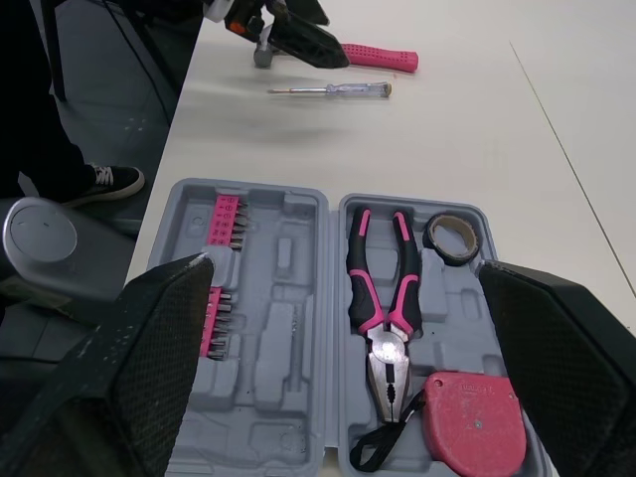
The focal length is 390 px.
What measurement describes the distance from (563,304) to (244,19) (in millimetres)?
327

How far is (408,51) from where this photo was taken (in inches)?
18.22

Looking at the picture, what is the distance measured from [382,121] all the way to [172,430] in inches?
14.27

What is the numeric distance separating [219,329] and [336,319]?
0.074m

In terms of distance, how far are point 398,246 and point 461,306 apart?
0.203 ft

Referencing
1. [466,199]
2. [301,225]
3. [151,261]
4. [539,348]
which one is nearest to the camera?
[539,348]

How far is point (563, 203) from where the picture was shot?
35.4cm

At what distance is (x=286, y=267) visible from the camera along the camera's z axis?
274mm

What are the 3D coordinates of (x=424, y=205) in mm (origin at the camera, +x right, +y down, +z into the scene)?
(85, -30, 308)

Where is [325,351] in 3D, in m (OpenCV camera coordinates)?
(0.005, 0.066, 0.237)

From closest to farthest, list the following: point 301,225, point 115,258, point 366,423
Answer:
point 366,423 → point 301,225 → point 115,258

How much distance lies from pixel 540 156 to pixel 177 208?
0.345 metres

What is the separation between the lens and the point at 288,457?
217 millimetres

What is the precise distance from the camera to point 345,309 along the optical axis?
0.255 metres

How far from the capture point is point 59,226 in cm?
35.3

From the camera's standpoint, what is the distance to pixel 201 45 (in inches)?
16.82

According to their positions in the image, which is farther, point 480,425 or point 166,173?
point 166,173

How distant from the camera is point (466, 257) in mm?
290

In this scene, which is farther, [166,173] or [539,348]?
[166,173]

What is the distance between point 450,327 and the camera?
0.266 meters

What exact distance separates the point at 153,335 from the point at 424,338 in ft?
0.733

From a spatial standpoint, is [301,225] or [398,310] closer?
[398,310]

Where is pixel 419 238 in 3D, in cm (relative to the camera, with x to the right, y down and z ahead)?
(8.0, -0.4, 30.6)
